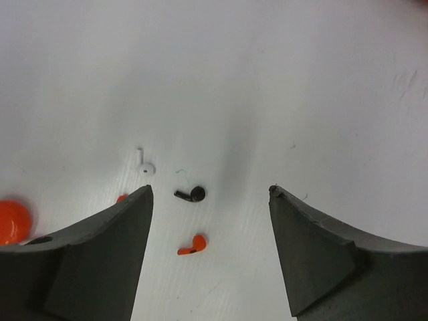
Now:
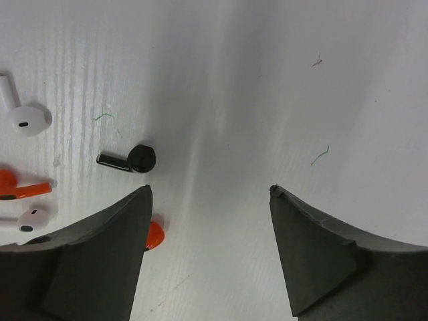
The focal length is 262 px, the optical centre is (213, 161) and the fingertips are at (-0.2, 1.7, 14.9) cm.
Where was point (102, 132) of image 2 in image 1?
[179, 179]
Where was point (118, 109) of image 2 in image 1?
[188, 168]
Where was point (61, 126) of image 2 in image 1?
[160, 174]
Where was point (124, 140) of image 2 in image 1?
[189, 183]
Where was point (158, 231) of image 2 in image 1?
[201, 242]
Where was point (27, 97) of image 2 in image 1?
[147, 160]
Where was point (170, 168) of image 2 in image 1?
[212, 201]
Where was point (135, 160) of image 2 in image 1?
[194, 195]
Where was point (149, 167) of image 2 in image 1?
[200, 199]
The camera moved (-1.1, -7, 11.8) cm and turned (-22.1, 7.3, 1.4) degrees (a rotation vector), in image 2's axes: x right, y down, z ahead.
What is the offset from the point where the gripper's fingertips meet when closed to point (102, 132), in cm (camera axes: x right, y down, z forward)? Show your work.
In image 1: (179, 179)
Lens distortion: small
With the camera's turn undone = (179, 179) rotated by (22.1, -7.3, -1.4) degrees = (140, 75)
Parallax in y = 75 − 132 = -57 px
Pixels from centre = 75 − 161 = -86 px
Depth = (focal length × move down − pixels from centre × move ahead) ÷ parallax = (262 × (-7) − (-86) × 11.8) ÷ (-57) = (-1834 − (-1014.8)) ÷ (-57) = -819.2 ÷ (-57) = 14.4 cm
Right of the camera = (x − centre x) × depth ÷ focal length = (102 − 213) × 14.4 ÷ 262 = -6.1 cm
Down from the camera = (y − centre y) × depth ÷ focal length = (132 − 161) × 14.4 ÷ 262 = -1.6 cm
From the fingertips = (right, down, depth) − fingertips = (-6.1, -1.6, 14.4) − (-0.2, 1.7, 14.9) = (-5.9, -3.3, -0.5) cm
Between the fingers? no
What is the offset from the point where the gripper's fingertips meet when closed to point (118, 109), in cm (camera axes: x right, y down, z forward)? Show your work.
In image 1: (188, 168)
Lens distortion: small
With the camera's turn undone = (188, 168) rotated by (22.1, -7.3, -1.4) degrees = (149, 63)
Parallax in y = 63 − 109 = -46 px
Pixels from centre = 63 − 161 = -98 px
Depth = (focal length × move down − pixels from centre × move ahead) ÷ parallax = (262 × (-7) − (-98) × 11.8) ÷ (-46) = (-1834 − (-1156.4)) ÷ (-46) = -677.6 ÷ (-46) = 14.7 cm
Right of the camera = (x − centre x) × depth ÷ focal length = (118 − 213) × 14.7 ÷ 262 = -5.3 cm
Down from the camera = (y − centre y) × depth ÷ focal length = (109 − 161) × 14.7 ÷ 262 = -2.9 cm
From the fingertips = (right, down, depth) − fingertips = (-5.3, -2.9, 14.7) − (-0.2, 1.7, 14.9) = (-5.1, -4.6, -0.2) cm
Between the fingers? no
